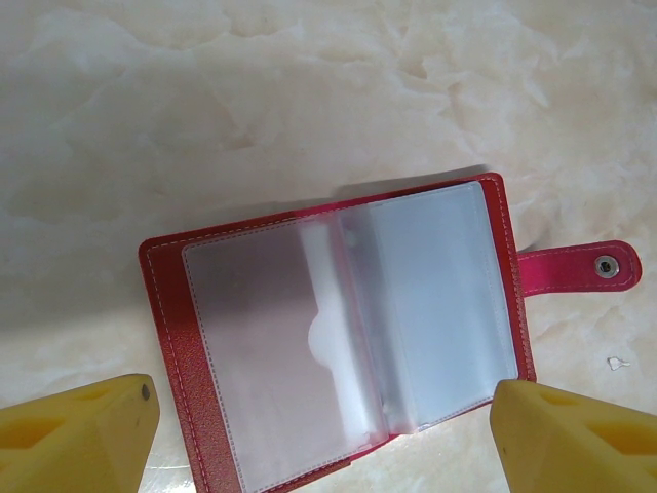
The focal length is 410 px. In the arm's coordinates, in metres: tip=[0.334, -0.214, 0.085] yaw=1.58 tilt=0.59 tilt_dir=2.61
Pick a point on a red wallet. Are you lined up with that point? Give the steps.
Red wallet: at (334, 329)
Going straight down, the gripper lands at: (272, 347)
Error right in the image: about 0.025 m
Error up in the image: about 0.006 m
Image right, in the arm's axes = (cos(yaw), sin(yaw)) = (cos(1.58), sin(1.58)) = (-0.009, 1.000)
Image up, in the arm's axes = (-sin(yaw), cos(yaw)) = (-1.000, -0.009)
Move = error right * image right + error up * image up = 0.025 * (-0.009, 1.000) + 0.006 * (-1.000, -0.009) = (-0.006, 0.025) m
Target = tip + move = (0.334, -0.214) + (-0.006, 0.025) = (0.328, -0.189) m
Length of the move = sqrt((-0.006)^2 + 0.025^2) = 0.026 m
Lined up (within 0.02 m)? 0.026 >= 0.02, so no
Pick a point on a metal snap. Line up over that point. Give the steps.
Metal snap: at (608, 267)
Going straight down, the gripper lands at: (272, 347)
Error right in the image: about 0.138 m
Error up in the image: about 0.031 m
Image right, in the arm's axes = (cos(yaw), sin(yaw)) = (cos(1.58), sin(1.58)) = (-0.009, 1.000)
Image up, in the arm's axes = (-sin(yaw), cos(yaw)) = (-1.000, -0.009)
Move = error right * image right + error up * image up = 0.138 * (-0.009, 1.000) + 0.031 * (-1.000, -0.009) = (-0.032, 0.138) m
Target = tip + move = (0.334, -0.214) + (-0.032, 0.138) = (0.302, -0.076) m
Length of the move = sqrt((-0.032)^2 + 0.138^2) = 0.142 m
Already lined up (within 0.02 m)? 0.142 >= 0.02, so no
